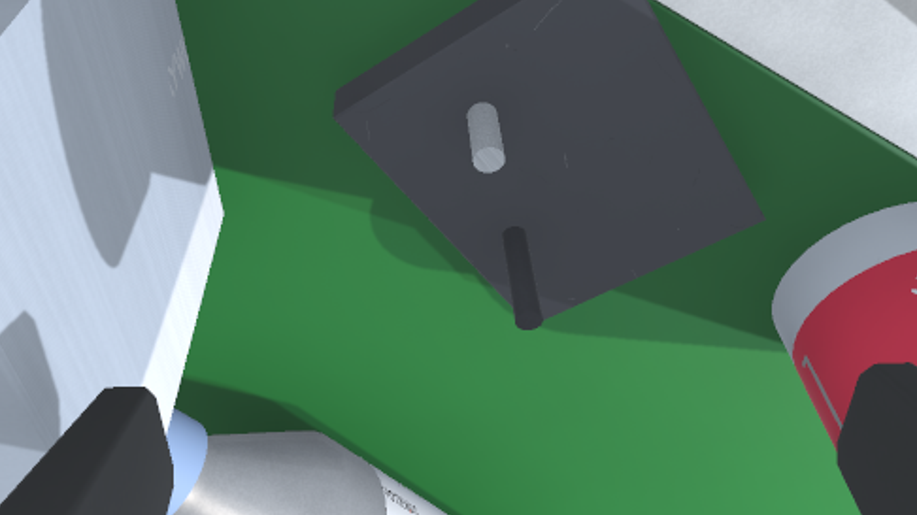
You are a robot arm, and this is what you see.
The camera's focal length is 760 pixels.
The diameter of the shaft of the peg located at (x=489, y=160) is 0.6 cm.
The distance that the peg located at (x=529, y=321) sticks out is 2.6 cm.
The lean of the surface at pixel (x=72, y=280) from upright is 0°.
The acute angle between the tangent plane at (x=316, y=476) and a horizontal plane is 83°.
